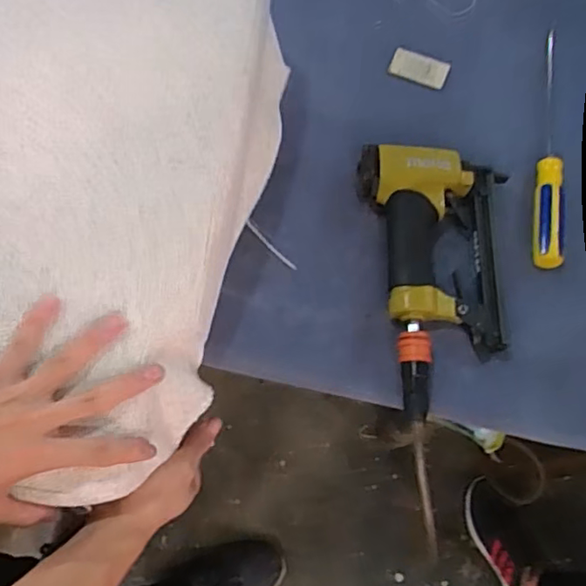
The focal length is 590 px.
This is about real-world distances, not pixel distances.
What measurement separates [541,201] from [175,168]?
354mm

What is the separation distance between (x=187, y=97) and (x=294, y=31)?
0.766ft

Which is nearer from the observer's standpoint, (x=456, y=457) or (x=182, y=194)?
(x=182, y=194)

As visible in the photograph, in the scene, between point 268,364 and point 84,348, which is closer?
point 84,348

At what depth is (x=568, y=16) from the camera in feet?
2.141

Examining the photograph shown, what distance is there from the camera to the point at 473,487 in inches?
46.97

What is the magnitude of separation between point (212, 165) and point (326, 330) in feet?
0.590

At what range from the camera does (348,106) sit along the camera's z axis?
0.644 m

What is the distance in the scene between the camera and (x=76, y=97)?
47.7cm

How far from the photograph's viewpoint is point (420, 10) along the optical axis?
67.0 cm

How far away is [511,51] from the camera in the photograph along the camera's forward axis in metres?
0.640

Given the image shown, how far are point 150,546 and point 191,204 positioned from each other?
93.7 cm

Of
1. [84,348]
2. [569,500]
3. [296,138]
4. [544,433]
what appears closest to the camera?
[84,348]

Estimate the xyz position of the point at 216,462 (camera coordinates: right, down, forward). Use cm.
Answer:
(-15.9, 35.3, 122.7)

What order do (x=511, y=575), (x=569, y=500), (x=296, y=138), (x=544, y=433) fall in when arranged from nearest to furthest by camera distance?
(x=544, y=433)
(x=296, y=138)
(x=511, y=575)
(x=569, y=500)

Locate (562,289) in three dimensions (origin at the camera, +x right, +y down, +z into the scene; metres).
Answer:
(0.255, -0.003, 0.557)

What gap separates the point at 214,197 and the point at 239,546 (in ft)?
2.951

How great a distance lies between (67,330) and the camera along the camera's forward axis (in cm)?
46.2

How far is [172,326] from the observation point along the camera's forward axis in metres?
0.478

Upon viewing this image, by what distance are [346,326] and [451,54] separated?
0.336 meters

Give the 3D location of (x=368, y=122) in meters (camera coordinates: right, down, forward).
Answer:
(0.082, -0.185, 0.638)

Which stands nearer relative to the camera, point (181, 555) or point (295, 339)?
point (295, 339)

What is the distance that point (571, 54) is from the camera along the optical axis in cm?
64.5
